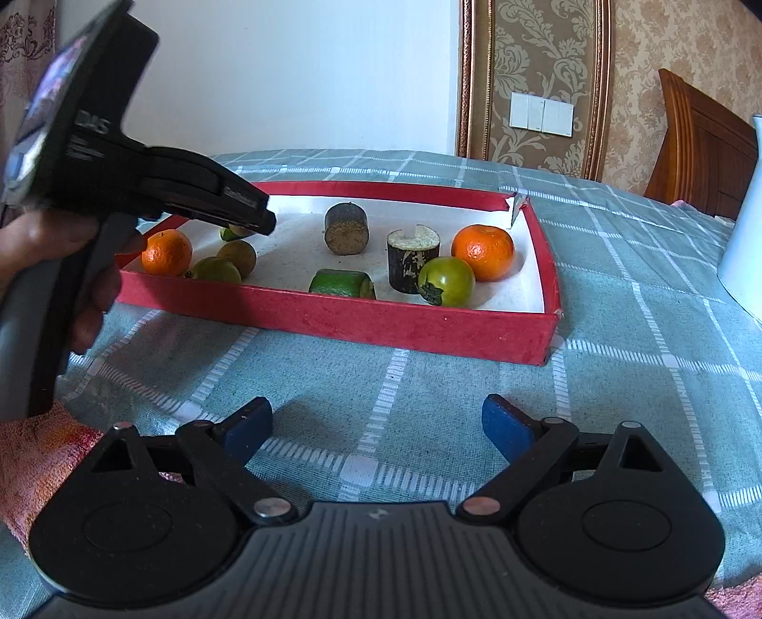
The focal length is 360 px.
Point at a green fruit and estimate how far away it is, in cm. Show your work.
Position in the image: (446, 280)
Edges: (417, 281), (475, 281)
Apparent size = 475 − 417 = 58 px
Physical size ≈ 3.4 cm
Depth = focal length × physical size / apparent size = 360 × 3.4 / 58 = 21.1 cm
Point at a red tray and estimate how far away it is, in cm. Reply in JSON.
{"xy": [482, 334], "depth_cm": 17.1}
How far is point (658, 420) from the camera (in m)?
0.142
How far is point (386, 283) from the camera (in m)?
0.246
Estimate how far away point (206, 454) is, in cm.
7.1
